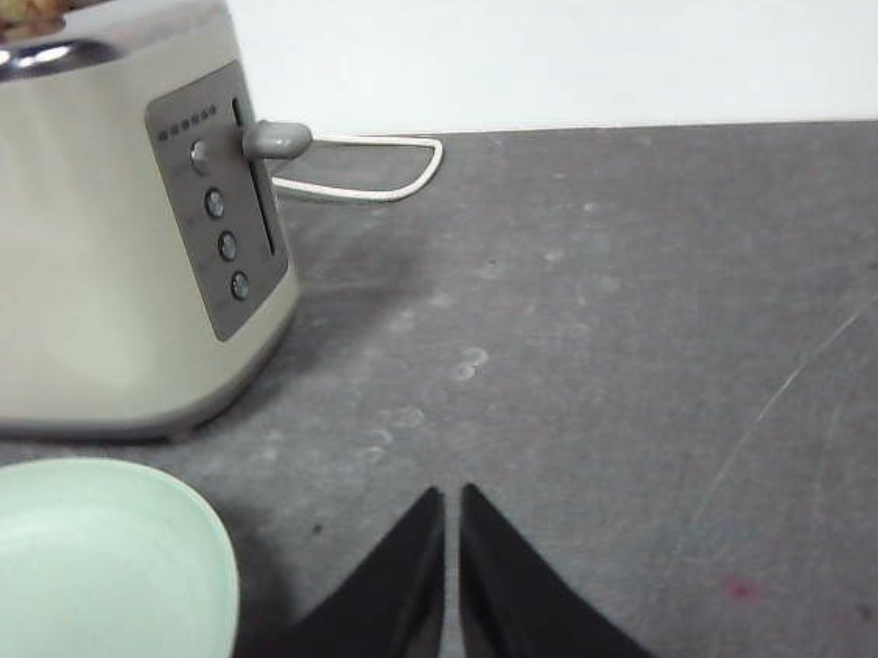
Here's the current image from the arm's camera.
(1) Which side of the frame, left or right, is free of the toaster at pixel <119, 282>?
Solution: right
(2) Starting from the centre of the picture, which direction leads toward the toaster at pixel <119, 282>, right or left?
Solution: left
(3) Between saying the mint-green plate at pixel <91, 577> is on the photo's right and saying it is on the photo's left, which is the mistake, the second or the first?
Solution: the first
